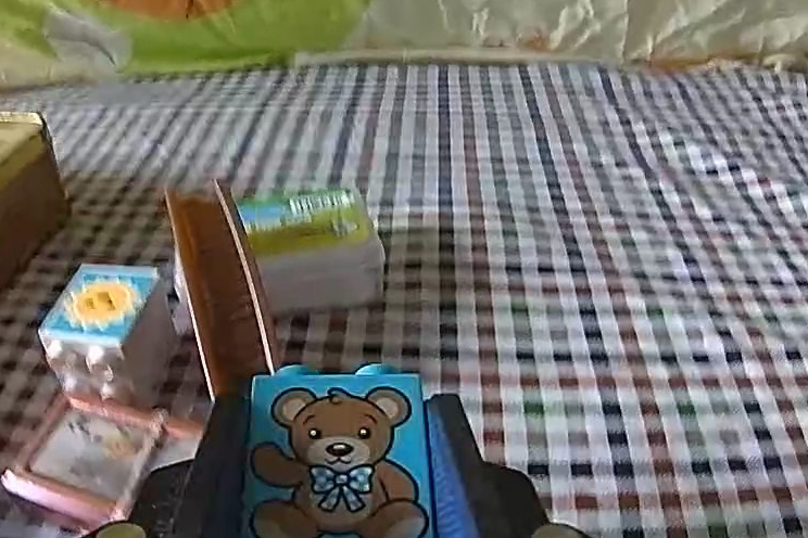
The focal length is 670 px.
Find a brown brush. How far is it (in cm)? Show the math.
Location: (225, 294)
Endpoints: (185, 296), (259, 277)
Size in pixels = sqrt((259 - 185)^2 + (296 - 277)^2) = 76 px
Physical size ≈ 2.5 cm
Distance from the camera = focal length * physical size / size in pixels = 670 * 2.5 / 76 = 22.0 cm
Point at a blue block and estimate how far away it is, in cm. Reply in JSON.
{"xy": [339, 479], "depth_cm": 10.3}
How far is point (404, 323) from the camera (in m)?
0.242
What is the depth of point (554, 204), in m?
0.304
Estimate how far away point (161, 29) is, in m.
0.439
